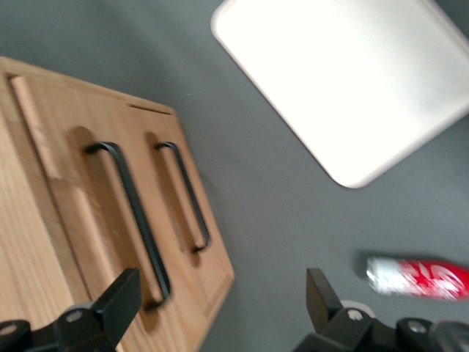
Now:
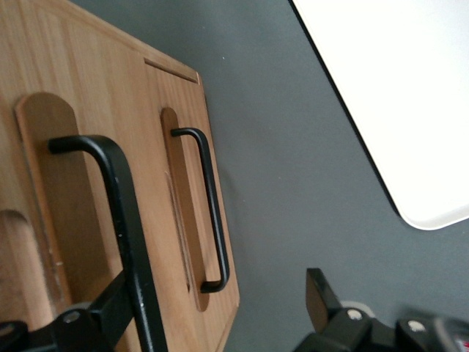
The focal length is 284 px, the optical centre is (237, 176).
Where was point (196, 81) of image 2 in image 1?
[169, 113]
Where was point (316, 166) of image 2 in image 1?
[267, 157]
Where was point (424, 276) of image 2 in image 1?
[365, 224]
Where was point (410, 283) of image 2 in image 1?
[357, 231]
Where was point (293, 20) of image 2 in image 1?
[229, 59]
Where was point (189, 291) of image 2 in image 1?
[183, 252]
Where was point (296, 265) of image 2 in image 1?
[270, 236]
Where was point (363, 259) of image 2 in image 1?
[318, 220]
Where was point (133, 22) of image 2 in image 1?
[120, 81]
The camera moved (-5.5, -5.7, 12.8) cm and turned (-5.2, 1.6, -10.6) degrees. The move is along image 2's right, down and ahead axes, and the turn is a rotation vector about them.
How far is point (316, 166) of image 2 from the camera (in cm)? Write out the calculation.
Match in image 1: (267, 157)
Lens distortion: small
Corrected for the turn = (267, 157) rotated by (5.2, -1.6, 10.6) degrees = (265, 136)
Parallax in x = 265 − 316 = -51 px
Pixels from centre = 265 − 237 = 28 px
Depth = (focal length × move right − pixels from centre × move ahead) / parallax = (284 × (-5.5) − 28 × 12.8) / (-51) = (-1562 − 358.4) / (-51) = -1920.4 / (-51) = 37.7 cm
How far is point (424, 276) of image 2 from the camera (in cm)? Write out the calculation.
Match in image 1: (365, 224)
Lens distortion: small
Corrected for the turn = (365, 224) rotated by (5.2, -1.6, 10.6) degrees = (346, 219)
Parallax in x = 346 − 424 = -78 px
Pixels from centre = 346 − 237 = 109 px
Depth = (focal length × move right − pixels from centre × move ahead) / parallax = (284 × (-5.5) − 109 × 12.8) / (-78) = (-1562 − 1395.2) / (-78) = -2957.2 / (-78) = 37.9 cm
